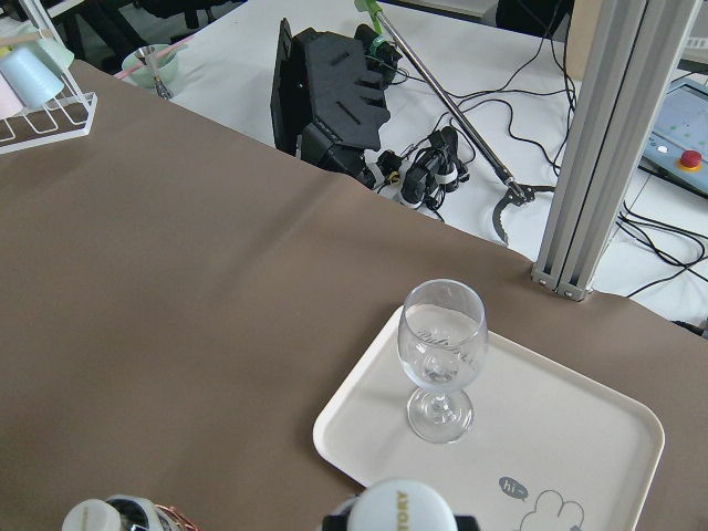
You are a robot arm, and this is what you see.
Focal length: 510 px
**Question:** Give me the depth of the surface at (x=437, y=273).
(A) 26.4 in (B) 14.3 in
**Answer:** A

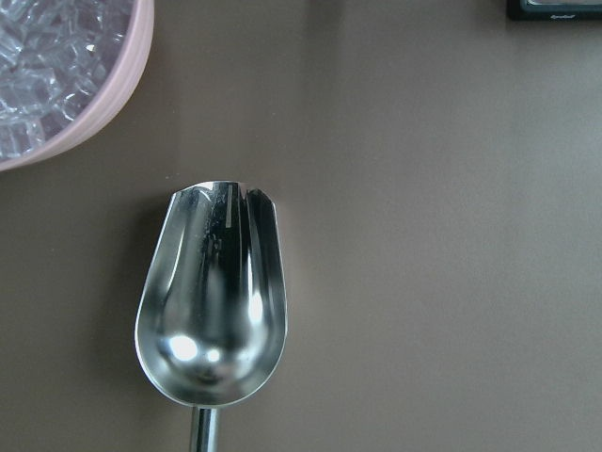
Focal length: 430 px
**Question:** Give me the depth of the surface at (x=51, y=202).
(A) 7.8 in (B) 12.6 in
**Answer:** B

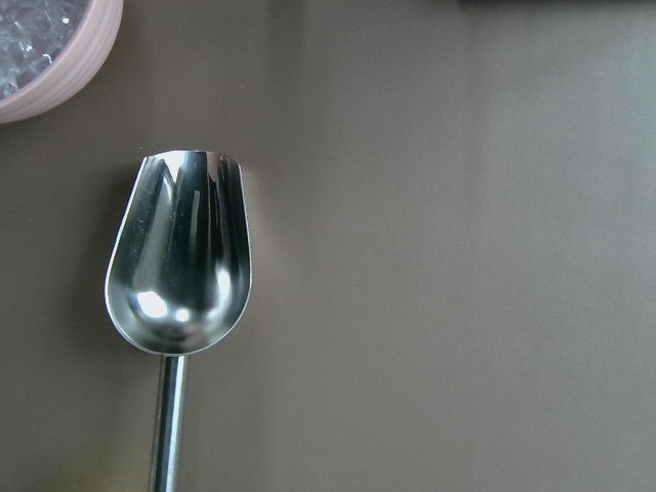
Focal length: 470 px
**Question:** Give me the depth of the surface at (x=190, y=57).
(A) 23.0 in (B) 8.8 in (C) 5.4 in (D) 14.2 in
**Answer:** D

